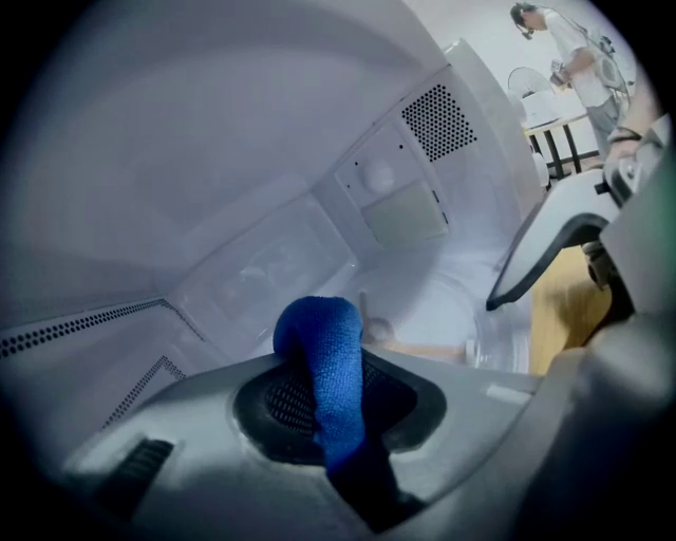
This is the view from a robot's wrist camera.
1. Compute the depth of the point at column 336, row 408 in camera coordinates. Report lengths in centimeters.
6.3 centimeters
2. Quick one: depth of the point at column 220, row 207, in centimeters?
14.3 centimeters
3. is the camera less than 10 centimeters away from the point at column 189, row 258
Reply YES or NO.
NO
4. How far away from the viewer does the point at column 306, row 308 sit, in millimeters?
76 millimeters
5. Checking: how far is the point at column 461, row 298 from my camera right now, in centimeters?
11.8 centimeters
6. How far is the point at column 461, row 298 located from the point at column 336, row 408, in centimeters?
12.9 centimeters
